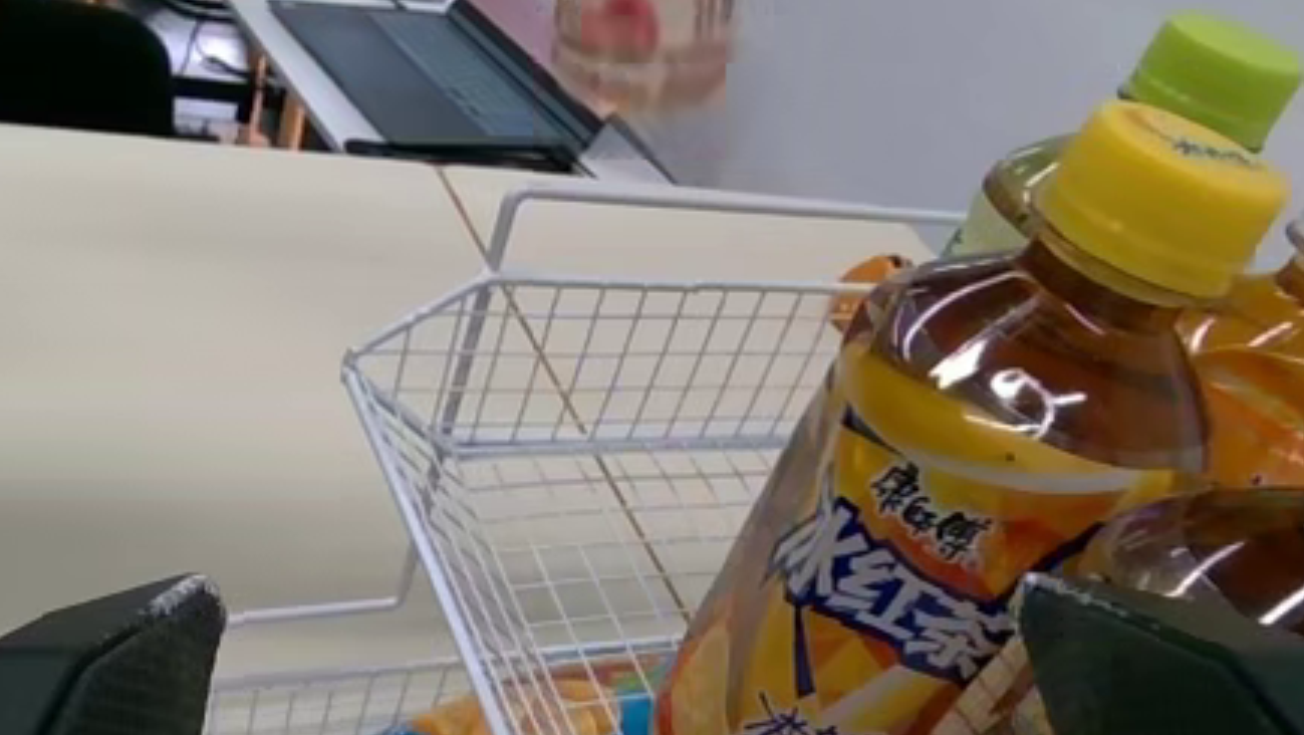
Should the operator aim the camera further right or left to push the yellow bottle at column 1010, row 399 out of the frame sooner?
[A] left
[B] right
A
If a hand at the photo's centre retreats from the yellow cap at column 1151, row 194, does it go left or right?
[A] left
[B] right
A
